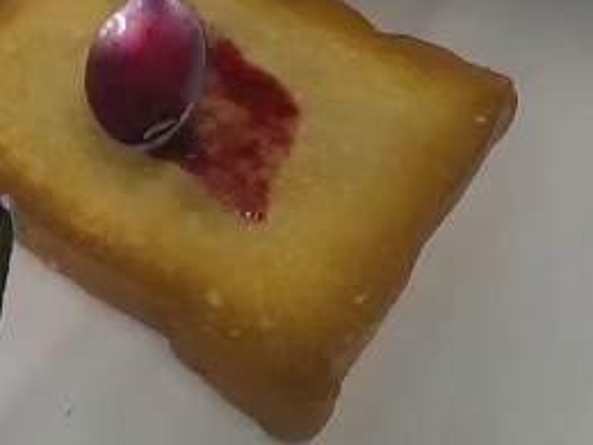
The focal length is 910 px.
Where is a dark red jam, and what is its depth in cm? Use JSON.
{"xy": [240, 110], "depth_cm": 22.2}
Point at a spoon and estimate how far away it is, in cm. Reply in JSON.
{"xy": [149, 28], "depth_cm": 20.3}
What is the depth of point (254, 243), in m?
0.20
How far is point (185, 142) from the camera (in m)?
0.21
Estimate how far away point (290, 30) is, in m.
0.24
